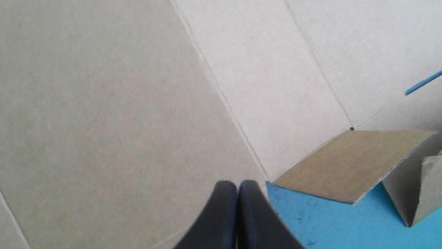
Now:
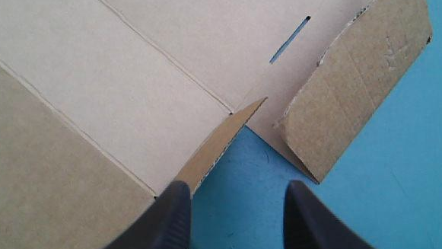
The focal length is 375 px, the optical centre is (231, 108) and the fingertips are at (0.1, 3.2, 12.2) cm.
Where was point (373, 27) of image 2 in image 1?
out of view
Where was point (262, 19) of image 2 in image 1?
[411, 48]
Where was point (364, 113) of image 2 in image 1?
out of view
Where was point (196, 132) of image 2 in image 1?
[317, 134]
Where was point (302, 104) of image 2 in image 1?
out of view
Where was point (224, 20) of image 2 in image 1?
[377, 34]
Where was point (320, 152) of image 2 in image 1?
[432, 200]
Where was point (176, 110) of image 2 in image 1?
[305, 104]
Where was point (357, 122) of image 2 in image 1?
out of view
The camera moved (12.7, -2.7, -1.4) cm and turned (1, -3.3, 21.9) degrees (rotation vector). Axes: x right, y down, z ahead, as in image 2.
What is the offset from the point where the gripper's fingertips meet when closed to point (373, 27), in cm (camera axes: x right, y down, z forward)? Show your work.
In image 1: out of view, so can't triangulate
Depth by eye ≈ 29.4 cm
Right of the camera = (x - centre x) × depth / focal length = (373 - 231) × 29.4 / 375 = 11.1 cm
Down from the camera = (y - centre y) × depth / focal length = (27 - 108) × 29.4 / 375 = -6.4 cm
From the fingertips = (right, down, depth) - fingertips = (11.1, -6.4, 29.4) - (0.1, 3.2, 12.2) = (11.0, -9.6, 17.2) cm
Would the fingertips close on that exact spot? no
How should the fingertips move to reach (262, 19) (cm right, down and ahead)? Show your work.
In image 1: (411, 48)
Lens distortion: small
Without the rotation = (411, 48) rotated by (-1, 3.3, -21.9) degrees = (402, -15)
Disparity in x = 402 - 262 = 140 px
Pixels from centre = 402 - 231 = 171 px
Depth = (focal length × move right - pixels from centre × move ahead) / disparity = (375 × 12.7 - 171 × (-1.4)) / 140 = (4762.5 - (-239.4)) / 140 = 5001.9 / 140 = 35.7 cm
Right of the camera = (x - centre x) × depth / focal length = (262 - 231) × 35.7 / 375 = 3.0 cm
Down from the camera = (y - centre y) × depth / focal length = (19 - 108) × 35.7 / 375 = -8.5 cm
From the fingertips = (right, down, depth) - fingertips = (3.0, -8.5, 35.7) - (0.1, 3.2, 12.2) = (2.9, -11.7, 23.5) cm
Would the fingertips close on that exact spot? no
